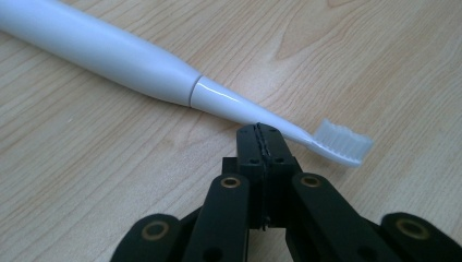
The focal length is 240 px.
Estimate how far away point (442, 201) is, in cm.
11.8
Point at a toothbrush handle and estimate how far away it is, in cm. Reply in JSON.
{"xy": [50, 24], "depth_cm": 11.0}
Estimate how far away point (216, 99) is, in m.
0.112
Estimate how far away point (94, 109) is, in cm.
11.9
